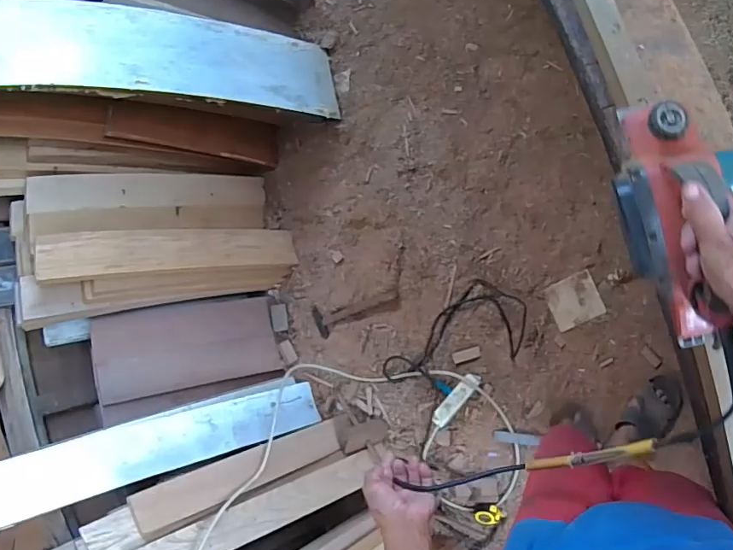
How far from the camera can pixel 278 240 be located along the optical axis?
160.5 cm

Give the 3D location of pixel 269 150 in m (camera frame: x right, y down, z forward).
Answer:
(-0.324, -0.394, 1.630)

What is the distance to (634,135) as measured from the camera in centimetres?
50.2

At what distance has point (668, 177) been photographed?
0.438 metres

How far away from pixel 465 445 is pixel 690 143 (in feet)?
3.430

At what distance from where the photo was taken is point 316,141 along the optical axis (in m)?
1.591

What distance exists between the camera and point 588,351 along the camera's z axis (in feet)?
4.050

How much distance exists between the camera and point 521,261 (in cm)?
131.4

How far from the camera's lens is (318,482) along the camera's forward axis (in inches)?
51.46

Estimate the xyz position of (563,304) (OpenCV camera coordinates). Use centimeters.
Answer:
(49.7, 7.1, 126.8)

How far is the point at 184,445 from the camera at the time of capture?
122.8 centimetres

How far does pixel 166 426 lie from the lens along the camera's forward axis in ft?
3.944

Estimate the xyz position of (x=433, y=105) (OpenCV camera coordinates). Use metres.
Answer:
(0.169, -0.491, 1.472)
